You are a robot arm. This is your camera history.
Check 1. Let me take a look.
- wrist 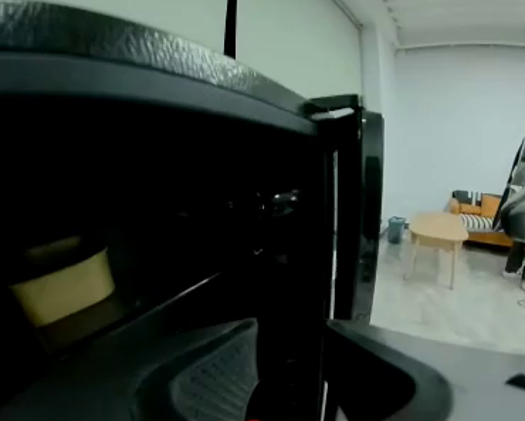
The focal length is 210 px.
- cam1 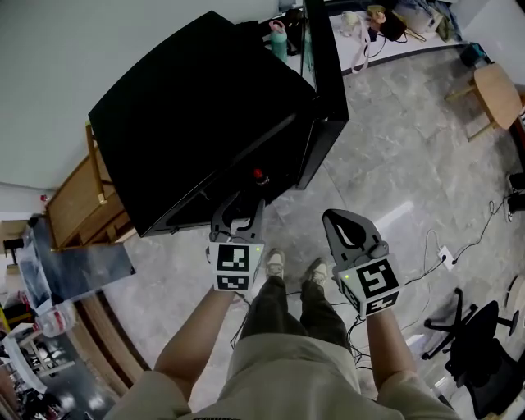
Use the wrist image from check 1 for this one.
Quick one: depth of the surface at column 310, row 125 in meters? roughly 0.19m
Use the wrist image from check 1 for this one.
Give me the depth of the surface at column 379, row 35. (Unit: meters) roughly 1.91m
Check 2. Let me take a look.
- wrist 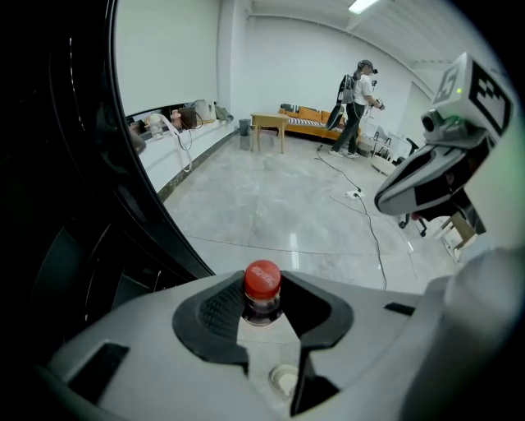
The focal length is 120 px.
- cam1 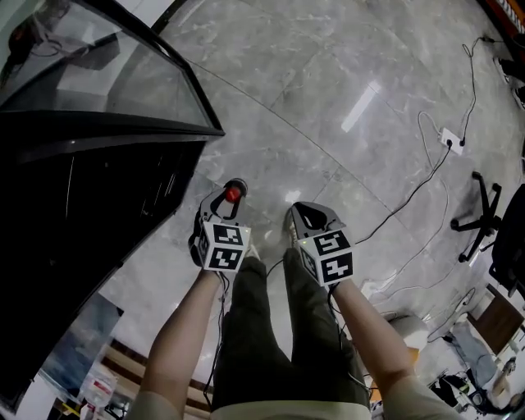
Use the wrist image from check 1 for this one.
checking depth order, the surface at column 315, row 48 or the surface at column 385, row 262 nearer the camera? the surface at column 315, row 48
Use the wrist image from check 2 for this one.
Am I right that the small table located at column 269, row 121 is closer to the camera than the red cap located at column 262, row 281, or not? nope
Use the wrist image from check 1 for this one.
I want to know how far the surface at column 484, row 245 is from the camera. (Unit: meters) roughly 1.99m
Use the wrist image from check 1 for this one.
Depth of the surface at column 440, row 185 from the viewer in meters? roughly 2.51m
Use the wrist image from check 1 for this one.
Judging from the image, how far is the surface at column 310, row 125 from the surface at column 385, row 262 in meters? roughly 2.27m
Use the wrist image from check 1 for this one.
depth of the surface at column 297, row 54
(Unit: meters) roughly 1.30m
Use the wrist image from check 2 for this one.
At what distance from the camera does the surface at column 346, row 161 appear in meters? roughly 1.76m
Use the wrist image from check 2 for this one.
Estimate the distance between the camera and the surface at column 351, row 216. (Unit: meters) roughly 0.84m
